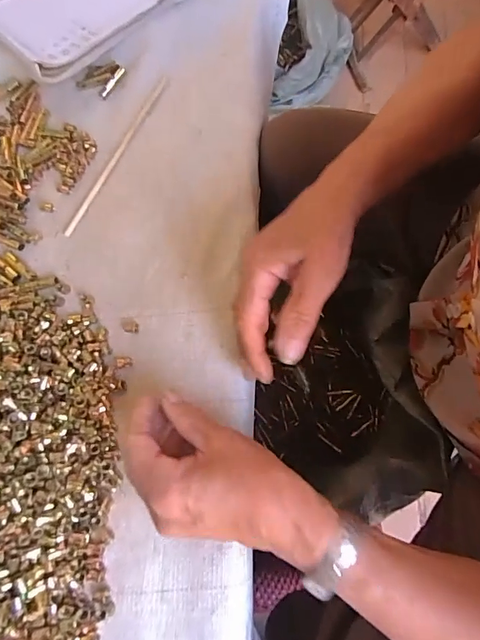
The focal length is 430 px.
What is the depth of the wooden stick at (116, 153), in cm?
43.2
